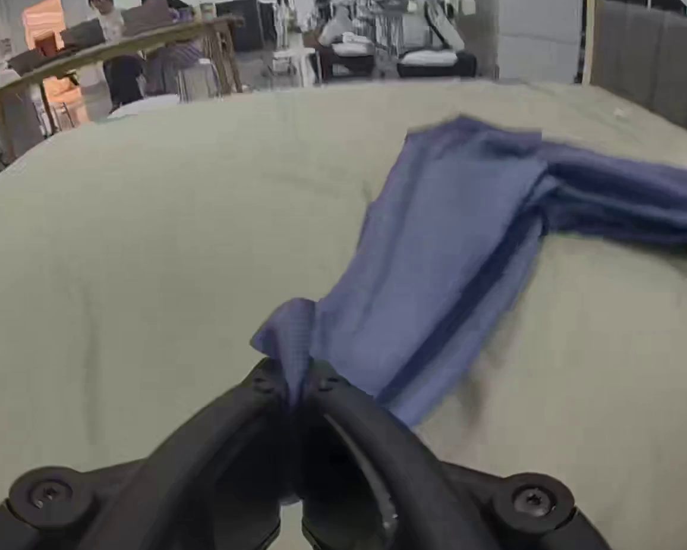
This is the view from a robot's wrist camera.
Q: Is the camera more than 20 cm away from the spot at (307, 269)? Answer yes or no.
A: yes
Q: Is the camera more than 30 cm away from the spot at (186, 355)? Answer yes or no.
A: no
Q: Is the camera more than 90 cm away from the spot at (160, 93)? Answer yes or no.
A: yes
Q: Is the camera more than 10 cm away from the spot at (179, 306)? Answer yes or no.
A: yes
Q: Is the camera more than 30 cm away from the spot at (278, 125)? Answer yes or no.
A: yes
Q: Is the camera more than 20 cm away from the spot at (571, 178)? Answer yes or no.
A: yes
